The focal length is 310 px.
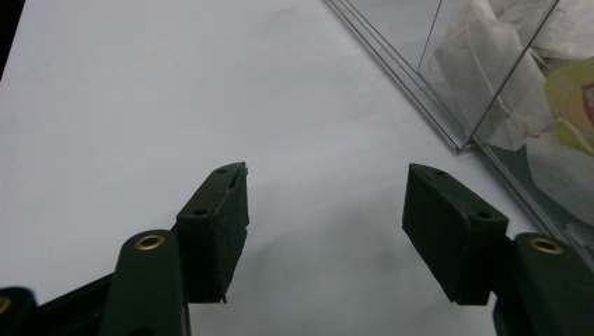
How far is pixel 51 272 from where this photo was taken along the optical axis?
0.380 feet

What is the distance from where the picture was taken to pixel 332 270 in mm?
113

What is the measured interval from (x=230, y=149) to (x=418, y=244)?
0.096 metres

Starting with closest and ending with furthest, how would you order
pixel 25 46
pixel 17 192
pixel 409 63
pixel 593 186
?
pixel 593 186, pixel 17 192, pixel 409 63, pixel 25 46

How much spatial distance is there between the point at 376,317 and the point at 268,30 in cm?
18.9

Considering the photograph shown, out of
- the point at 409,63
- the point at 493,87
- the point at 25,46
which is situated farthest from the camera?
the point at 25,46

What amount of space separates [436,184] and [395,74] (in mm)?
114

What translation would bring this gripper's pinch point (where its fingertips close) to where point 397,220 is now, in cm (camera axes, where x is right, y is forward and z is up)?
(3.1, 1.0, -1.4)

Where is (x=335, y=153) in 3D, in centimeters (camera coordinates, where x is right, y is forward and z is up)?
(1.8, 14.6, 0.7)

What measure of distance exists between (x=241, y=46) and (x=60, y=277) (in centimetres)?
15.9

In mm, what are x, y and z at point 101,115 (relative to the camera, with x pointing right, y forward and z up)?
(-108, 167, 29)

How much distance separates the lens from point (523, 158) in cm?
13.3

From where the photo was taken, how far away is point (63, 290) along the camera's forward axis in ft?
0.365

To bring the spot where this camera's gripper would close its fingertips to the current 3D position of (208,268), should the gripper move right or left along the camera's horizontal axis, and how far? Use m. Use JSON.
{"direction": "left", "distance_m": 0.029}

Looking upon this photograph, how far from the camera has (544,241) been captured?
0.062 metres

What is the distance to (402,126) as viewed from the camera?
15.5 centimetres

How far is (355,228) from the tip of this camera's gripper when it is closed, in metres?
0.024

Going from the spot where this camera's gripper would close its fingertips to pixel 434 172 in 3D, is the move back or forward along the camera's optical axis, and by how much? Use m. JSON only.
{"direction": "back", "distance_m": 0.025}

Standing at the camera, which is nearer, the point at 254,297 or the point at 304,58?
the point at 254,297

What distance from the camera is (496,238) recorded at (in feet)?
0.216

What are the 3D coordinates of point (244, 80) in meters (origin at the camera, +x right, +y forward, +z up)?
(-0.031, 0.180, 0.052)

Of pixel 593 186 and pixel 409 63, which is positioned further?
pixel 409 63

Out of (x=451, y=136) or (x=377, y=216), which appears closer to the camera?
(x=377, y=216)

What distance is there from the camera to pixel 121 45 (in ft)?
0.680

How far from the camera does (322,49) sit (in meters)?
0.196

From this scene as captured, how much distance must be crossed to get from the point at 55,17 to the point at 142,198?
0.660 feet

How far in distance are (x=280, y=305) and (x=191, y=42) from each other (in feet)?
0.589
